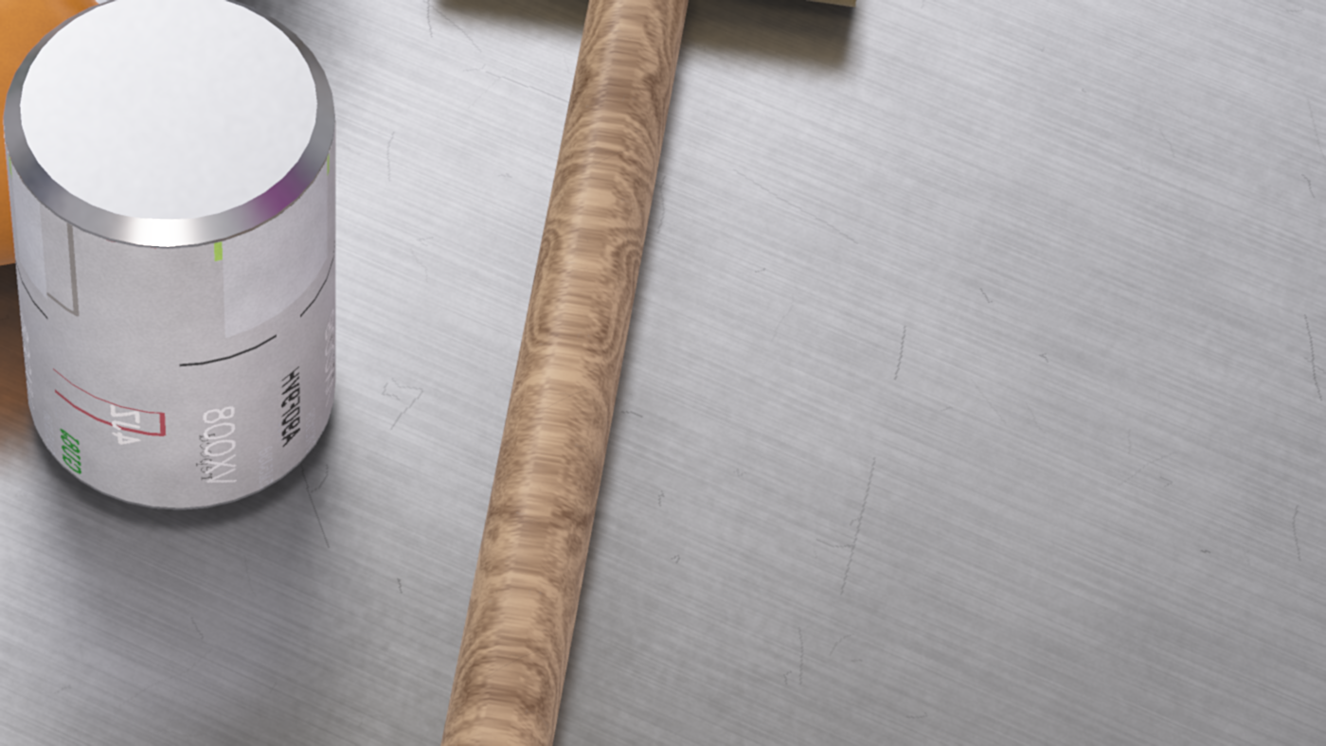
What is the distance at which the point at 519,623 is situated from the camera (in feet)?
3.51

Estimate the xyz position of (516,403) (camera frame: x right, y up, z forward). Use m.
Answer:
(-0.035, -0.007, 1.113)

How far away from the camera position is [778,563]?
111.5 centimetres

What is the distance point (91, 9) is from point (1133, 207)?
281 mm

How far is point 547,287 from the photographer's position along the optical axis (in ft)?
3.71

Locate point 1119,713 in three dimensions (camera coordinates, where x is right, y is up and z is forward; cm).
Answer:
(10.7, -8.0, 109.5)

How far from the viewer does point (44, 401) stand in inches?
43.34

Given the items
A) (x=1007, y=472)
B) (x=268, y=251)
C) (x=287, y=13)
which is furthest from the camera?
(x=287, y=13)

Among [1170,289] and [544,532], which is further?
[1170,289]

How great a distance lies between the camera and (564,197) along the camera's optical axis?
1.15 metres

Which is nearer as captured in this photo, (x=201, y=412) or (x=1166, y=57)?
(x=201, y=412)

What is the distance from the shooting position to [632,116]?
1162mm

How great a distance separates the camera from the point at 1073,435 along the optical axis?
1.14 m

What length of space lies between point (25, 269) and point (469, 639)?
0.13m

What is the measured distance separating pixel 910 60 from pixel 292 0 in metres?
0.16

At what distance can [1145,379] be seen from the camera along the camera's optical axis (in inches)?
45.40

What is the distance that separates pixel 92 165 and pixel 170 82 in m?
0.03
